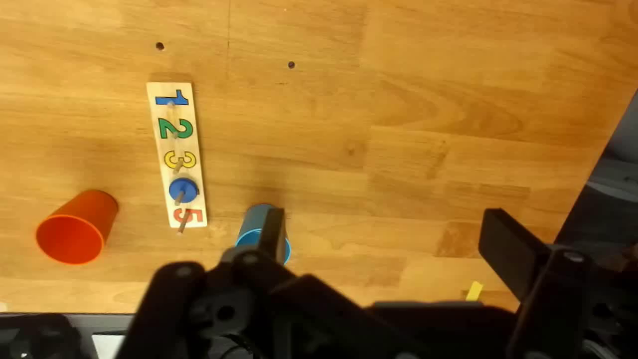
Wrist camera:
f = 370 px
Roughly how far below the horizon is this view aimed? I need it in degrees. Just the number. 62
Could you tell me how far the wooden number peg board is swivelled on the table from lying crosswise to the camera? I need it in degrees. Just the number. 87
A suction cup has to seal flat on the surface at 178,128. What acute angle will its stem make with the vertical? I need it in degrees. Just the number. 1
